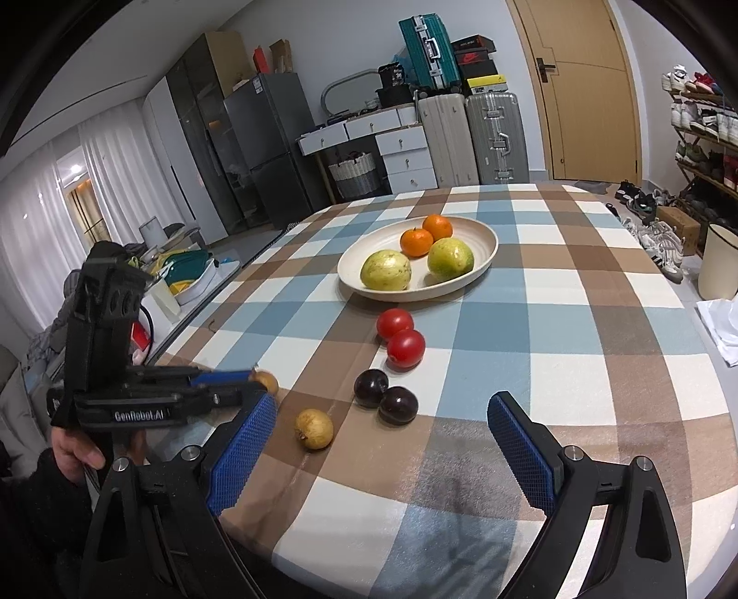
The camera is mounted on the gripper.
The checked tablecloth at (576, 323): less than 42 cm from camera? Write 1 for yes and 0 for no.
1
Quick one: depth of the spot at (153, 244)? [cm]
120.8 cm
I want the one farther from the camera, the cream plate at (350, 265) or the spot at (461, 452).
the cream plate at (350, 265)
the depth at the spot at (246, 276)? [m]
0.498 m
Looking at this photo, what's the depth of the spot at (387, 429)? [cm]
18.9 cm
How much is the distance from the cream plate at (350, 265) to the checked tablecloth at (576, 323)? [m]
0.273 m
